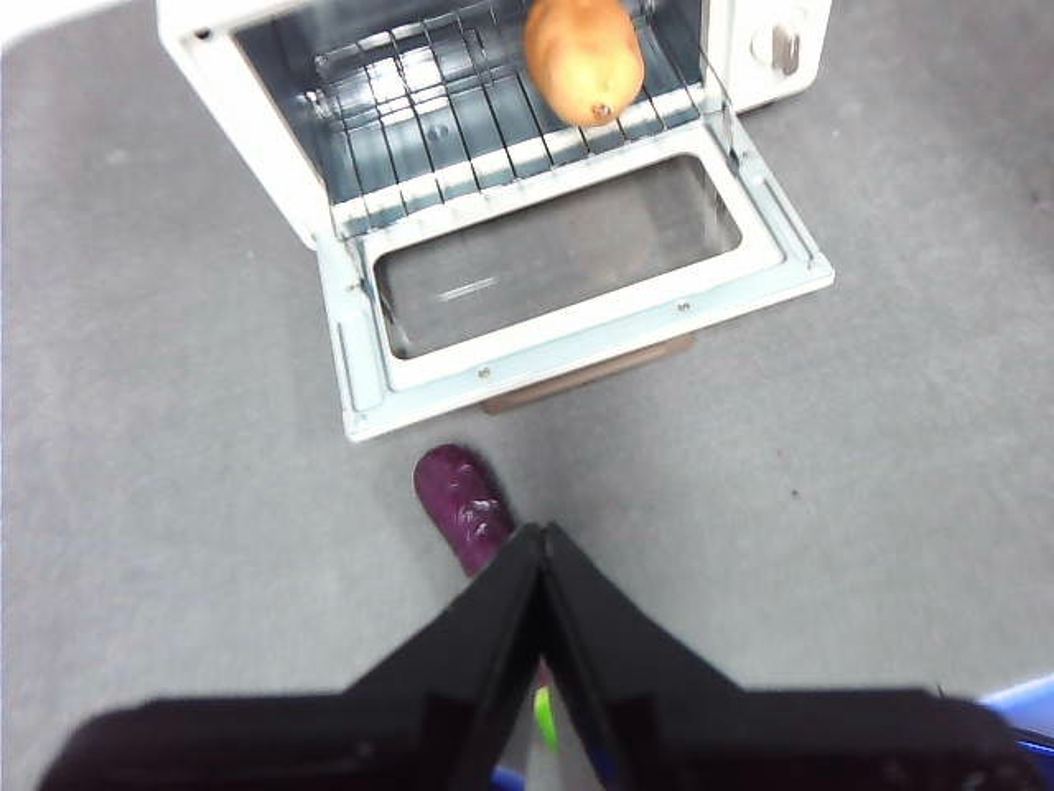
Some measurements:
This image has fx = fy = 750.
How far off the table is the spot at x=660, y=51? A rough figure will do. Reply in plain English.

Its height is 3cm.

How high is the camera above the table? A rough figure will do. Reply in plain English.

The camera is at 42cm.

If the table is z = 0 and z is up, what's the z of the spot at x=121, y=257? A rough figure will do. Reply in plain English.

It's 0cm up.

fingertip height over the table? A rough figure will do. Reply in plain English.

The drop is 30cm.

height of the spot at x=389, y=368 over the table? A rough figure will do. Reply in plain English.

It's 5cm up.

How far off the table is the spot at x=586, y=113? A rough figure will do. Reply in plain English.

Its height is 7cm.

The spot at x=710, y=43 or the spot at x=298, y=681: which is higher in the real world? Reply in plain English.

It's the spot at x=710, y=43.

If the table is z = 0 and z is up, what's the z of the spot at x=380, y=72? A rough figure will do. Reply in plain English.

It's 4cm up.

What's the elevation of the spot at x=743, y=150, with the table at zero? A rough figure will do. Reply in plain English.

It's 4cm up.

